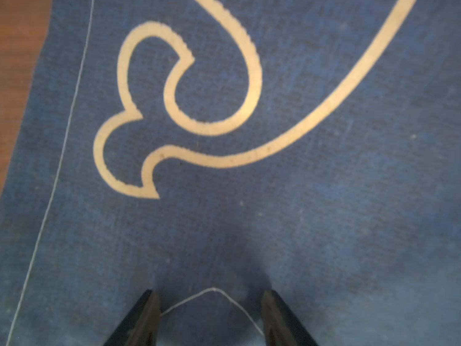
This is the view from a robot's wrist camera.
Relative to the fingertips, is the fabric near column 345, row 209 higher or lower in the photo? higher
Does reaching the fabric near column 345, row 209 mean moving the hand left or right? right
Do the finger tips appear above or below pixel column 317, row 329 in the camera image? above
